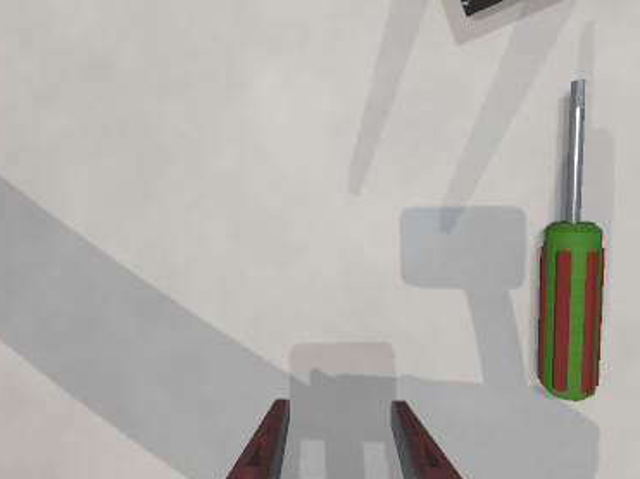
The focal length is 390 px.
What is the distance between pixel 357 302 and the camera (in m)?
0.178

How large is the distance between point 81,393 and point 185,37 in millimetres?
192

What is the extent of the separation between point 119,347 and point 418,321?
154mm

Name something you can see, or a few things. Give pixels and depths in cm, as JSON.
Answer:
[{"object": "screwdriver", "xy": [571, 283], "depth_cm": 14.0}]

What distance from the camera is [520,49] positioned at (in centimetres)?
15.0

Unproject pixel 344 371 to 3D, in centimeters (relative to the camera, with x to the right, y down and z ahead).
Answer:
(1.2, 6.2, 18.3)

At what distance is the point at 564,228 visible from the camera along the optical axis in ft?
0.459

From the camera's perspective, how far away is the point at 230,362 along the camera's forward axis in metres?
0.195

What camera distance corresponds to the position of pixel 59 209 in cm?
20.4

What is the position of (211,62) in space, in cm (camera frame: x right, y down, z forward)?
(-4.9, -8.1, 17.7)

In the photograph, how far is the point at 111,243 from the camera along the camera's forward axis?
0.657ft

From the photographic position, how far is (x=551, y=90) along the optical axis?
150 millimetres

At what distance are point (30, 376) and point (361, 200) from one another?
207 mm

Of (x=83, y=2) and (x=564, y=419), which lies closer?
(x=564, y=419)

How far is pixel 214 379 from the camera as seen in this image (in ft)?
0.650
